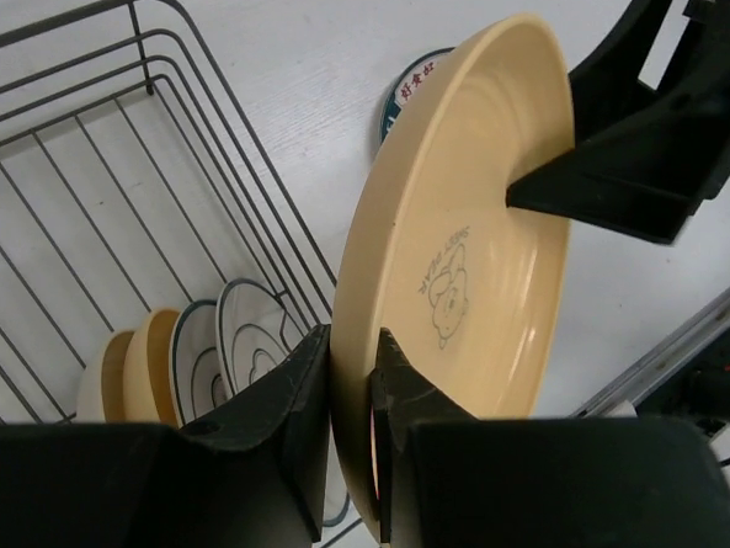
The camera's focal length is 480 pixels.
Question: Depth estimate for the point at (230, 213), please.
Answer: 408 millimetres.

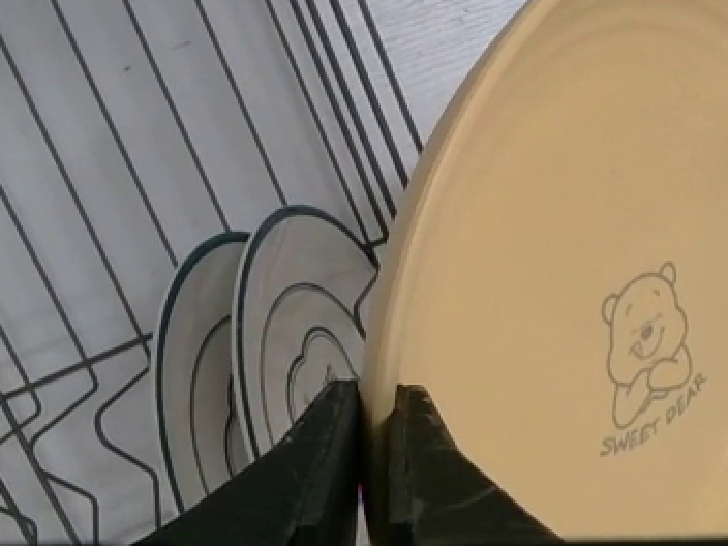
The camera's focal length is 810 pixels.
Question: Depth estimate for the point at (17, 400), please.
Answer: 407 millimetres.

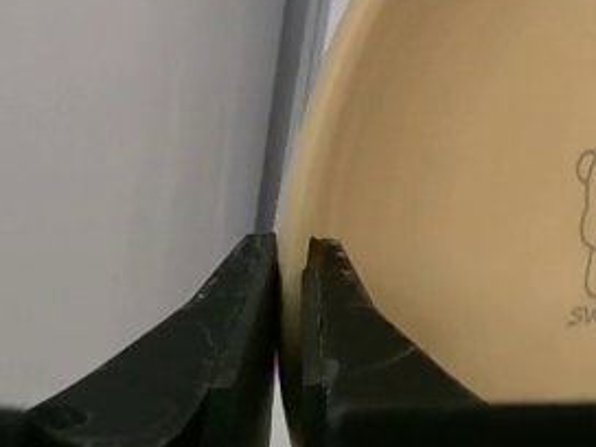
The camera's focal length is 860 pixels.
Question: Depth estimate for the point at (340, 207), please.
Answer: 160 millimetres.

